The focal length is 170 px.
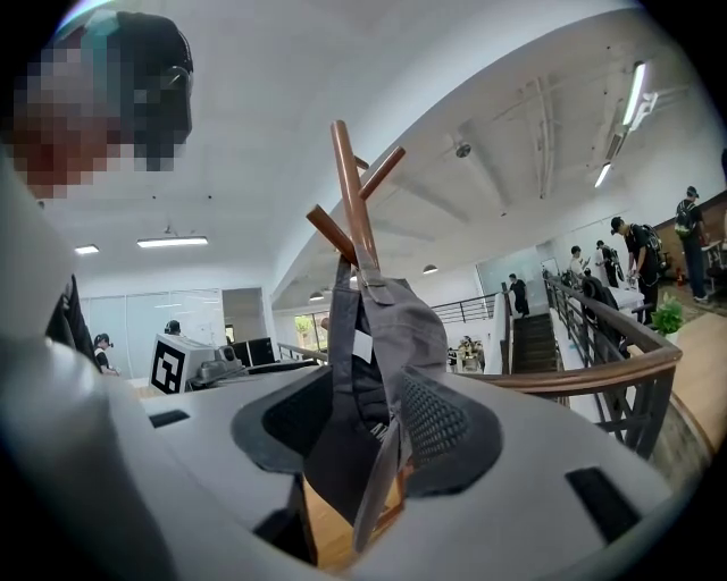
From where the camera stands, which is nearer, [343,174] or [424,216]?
[343,174]

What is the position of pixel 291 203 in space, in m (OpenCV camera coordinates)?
(-1.054, -1.218, 2.241)

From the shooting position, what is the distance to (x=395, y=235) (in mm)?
4976

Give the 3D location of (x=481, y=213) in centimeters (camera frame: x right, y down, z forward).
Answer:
(336.1, -212.0, 416.3)

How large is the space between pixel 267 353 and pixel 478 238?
267.66 inches

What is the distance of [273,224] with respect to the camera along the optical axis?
3270mm

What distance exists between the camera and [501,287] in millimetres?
4778

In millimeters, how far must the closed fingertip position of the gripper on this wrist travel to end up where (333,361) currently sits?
102

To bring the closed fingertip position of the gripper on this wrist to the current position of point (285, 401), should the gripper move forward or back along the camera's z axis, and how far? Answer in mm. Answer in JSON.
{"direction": "back", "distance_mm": 44}

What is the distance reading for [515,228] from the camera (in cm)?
420.2

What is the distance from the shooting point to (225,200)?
2426mm

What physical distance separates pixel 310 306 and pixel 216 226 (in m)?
3.806

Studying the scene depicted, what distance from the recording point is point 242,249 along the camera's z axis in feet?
11.011

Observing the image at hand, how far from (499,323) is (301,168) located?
510.1cm

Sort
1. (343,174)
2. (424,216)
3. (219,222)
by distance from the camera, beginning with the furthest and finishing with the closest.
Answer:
(424,216)
(219,222)
(343,174)

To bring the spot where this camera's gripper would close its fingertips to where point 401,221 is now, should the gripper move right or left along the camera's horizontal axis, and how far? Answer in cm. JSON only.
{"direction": "right", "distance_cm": 99.5}

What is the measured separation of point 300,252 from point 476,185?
3847mm

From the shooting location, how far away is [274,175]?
2307mm

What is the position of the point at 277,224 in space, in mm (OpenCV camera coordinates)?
(-1630, -1200, 2942)

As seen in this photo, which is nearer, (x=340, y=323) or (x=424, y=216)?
(x=340, y=323)

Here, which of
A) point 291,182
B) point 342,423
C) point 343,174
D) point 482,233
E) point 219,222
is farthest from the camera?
point 482,233

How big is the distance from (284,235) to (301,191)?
0.905 metres

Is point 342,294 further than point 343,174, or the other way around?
point 343,174

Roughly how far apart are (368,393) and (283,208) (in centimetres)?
313.7

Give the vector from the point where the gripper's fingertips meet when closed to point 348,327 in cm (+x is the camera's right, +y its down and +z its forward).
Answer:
(-1.1, -0.7, 8.9)

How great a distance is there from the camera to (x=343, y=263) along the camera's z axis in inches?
7.79

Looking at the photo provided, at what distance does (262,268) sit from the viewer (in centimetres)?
355.6
